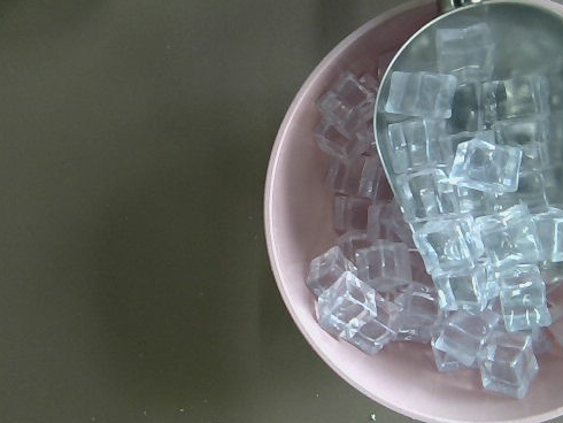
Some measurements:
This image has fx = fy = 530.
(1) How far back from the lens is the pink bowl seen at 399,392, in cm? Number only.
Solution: 25.6
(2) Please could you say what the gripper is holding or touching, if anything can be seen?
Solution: No gripper fingers are clearly visible in the photo, so I can't tell whether it is holding or touching anything.
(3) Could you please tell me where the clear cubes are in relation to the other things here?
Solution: The clear cubes are inside the pink bowl, with some of them resting on the metal scoop.
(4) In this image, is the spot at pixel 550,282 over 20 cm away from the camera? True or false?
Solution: True
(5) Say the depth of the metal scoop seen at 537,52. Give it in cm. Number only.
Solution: 24.2
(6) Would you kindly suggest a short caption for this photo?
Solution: Scooping clear cubes
